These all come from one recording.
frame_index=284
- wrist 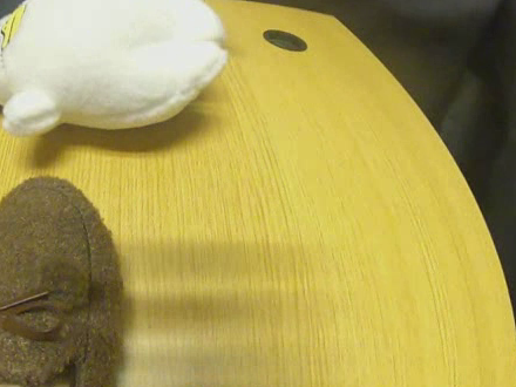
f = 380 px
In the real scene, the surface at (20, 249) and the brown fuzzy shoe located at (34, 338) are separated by 5.3 centimeters, point to point.
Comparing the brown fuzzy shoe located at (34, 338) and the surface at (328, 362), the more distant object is the surface at (328, 362).
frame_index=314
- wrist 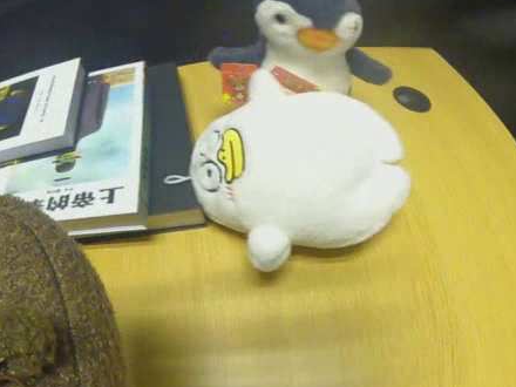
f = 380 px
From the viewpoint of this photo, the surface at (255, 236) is 32.2 centimeters away.
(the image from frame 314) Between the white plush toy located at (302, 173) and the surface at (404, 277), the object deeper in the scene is the surface at (404, 277).
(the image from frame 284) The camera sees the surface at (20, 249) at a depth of 15.2 centimeters.
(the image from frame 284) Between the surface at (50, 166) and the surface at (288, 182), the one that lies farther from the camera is the surface at (288, 182).
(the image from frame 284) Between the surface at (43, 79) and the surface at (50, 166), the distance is 8.2 centimeters.
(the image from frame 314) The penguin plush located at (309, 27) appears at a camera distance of 31.0 centimeters.
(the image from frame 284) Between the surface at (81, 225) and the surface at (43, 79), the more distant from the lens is the surface at (43, 79).
